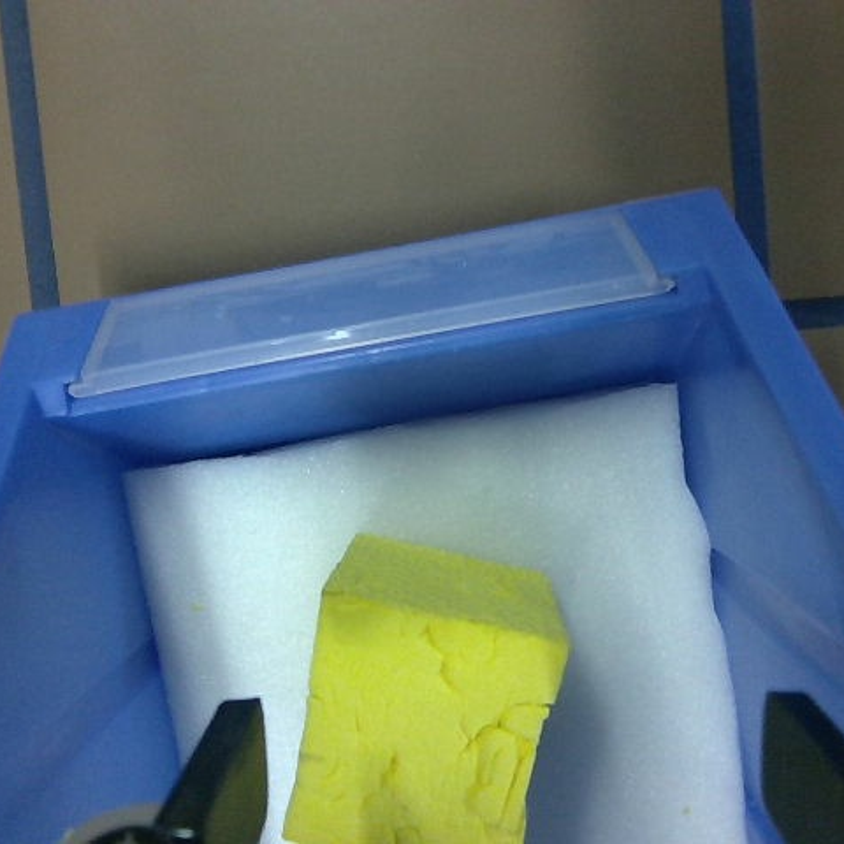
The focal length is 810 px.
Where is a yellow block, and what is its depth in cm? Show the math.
Position in the image: (442, 649)
Edges: (309, 685), (542, 723)
Size in pixels = sqrt((542 - 309)**2 + (723 - 685)**2) = 236 px
Real size ~ 5.4 cm
Distance from the camera = focal length * real size / size in pixels = 810 * 5.4 / 236 = 18.5 cm
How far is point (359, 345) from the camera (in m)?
0.206
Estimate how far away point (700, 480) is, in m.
0.235
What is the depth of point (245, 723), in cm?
13.1
